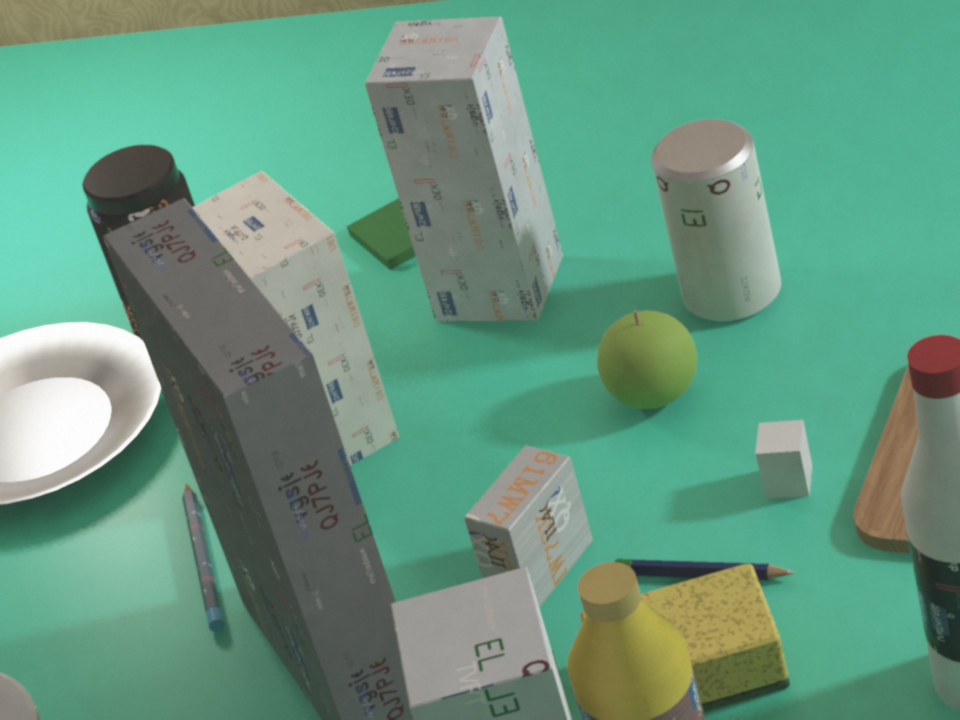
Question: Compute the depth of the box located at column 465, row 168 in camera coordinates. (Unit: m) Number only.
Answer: 1.80

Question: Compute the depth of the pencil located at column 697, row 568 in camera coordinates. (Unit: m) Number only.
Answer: 1.64

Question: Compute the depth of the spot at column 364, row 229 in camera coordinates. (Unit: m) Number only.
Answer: 1.99

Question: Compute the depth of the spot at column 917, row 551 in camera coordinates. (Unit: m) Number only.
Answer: 1.46

